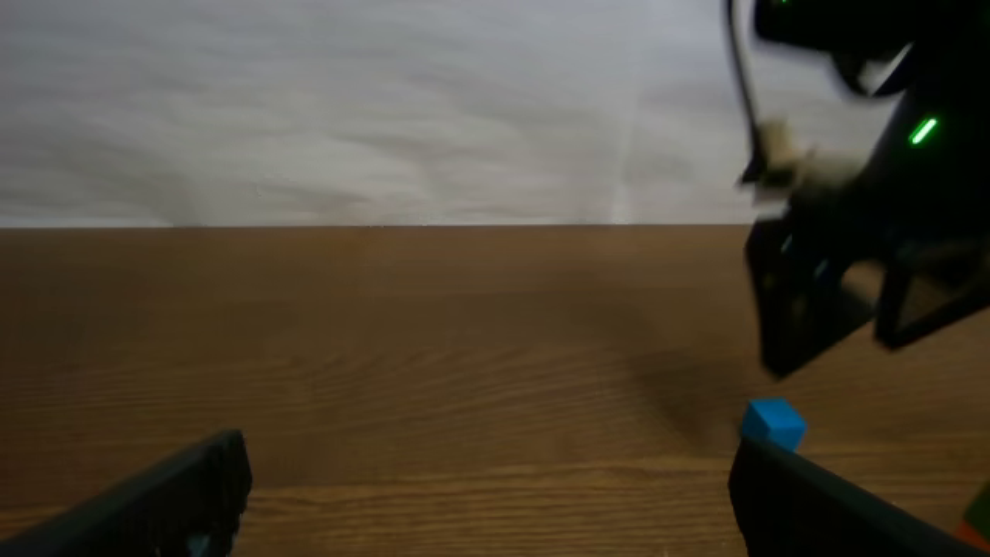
To grasp the blue cube, the jaws have to slide right.
Counting only the direction the gripper points, the blue cube is ahead of the jaw tips by 18.9 centimetres.
